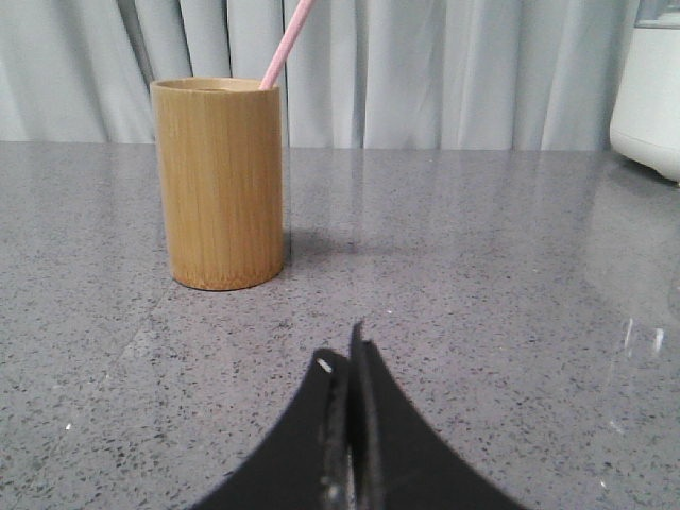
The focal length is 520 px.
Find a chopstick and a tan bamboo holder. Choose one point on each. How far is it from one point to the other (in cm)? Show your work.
Chopstick: pixel (288, 45), depth: about 32.1 cm
Tan bamboo holder: pixel (220, 184), depth: about 32.5 cm
Offset across the image: about 9.5 cm
Depth offset = 32.5 - 32.1 = 0.4 cm
Total distance = sqrt(offset across the image^2 + depth offset^2) = sqrt(9.5^2 + 0.4^2) = 9.5 cm
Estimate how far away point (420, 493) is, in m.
0.063
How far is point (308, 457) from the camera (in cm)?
7.3
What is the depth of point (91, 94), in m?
0.752
